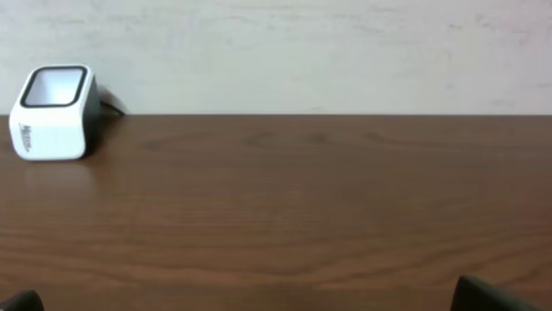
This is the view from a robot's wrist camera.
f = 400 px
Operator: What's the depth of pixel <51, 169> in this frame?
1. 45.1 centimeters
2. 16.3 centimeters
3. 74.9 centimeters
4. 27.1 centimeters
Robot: 1.
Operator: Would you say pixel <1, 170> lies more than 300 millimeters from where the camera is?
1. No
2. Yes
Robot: 2.
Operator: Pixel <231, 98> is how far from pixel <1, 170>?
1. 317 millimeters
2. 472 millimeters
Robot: 1.
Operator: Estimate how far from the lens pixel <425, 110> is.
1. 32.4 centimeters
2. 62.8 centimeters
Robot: 2.
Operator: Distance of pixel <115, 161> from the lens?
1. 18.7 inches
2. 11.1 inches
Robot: 1.
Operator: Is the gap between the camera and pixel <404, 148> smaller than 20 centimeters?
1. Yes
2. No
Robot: 2.
